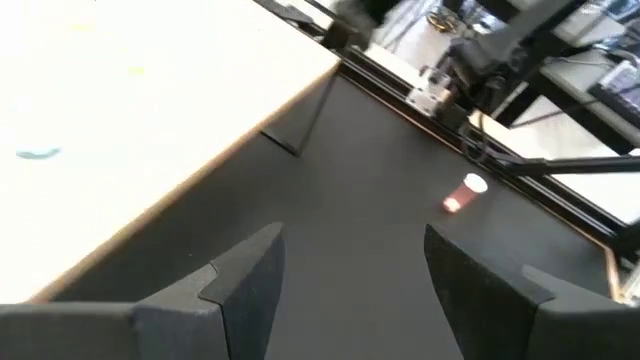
- If the board near column 121, row 119 were knocked straight sideways toward the closer of the photo's left and right edges, which edge would it head for, left or right?
- Left
- Suppose another picture is butted against this photo's right edge. Is the board near column 121, row 119 nearer that shared border than the opposite edge?
- No
